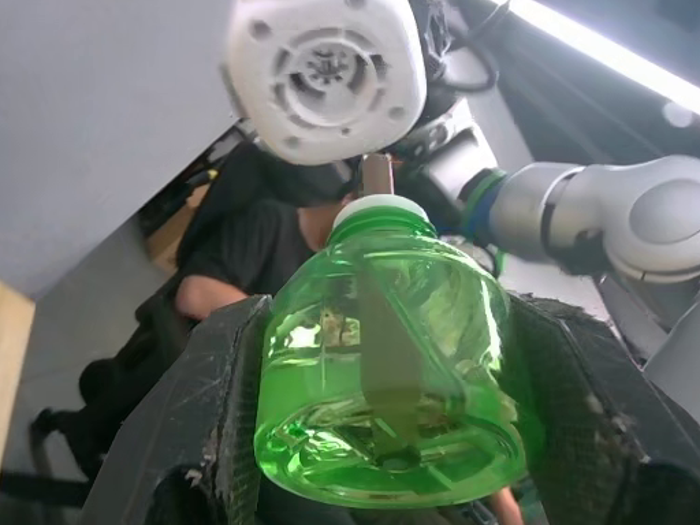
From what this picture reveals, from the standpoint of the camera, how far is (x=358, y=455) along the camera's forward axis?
0.08m

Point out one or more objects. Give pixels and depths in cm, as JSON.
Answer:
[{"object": "mosquito repellent heater", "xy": [326, 52], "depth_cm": 13.7}, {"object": "green bottle", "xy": [383, 353], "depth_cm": 7.6}]

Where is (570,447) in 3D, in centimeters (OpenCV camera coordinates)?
(2.9, 2.4, 7.0)

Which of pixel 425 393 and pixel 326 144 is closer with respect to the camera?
pixel 425 393

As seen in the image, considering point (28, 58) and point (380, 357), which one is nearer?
point (380, 357)

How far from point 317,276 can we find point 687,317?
0.760ft

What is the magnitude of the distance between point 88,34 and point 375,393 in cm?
67.2

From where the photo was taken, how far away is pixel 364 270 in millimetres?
90

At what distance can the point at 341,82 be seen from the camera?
0.14 m

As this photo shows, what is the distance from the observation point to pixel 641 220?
27.3 cm

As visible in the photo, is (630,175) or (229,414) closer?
(229,414)

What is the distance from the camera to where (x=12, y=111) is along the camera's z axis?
24.51 inches

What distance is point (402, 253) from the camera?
0.09 meters

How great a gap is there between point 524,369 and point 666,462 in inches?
1.03

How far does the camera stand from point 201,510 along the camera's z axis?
60 millimetres

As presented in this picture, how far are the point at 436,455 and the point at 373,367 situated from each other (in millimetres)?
19

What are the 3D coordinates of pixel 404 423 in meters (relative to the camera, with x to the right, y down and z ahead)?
(0.008, 0.023, 0.077)

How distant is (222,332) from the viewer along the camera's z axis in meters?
0.08
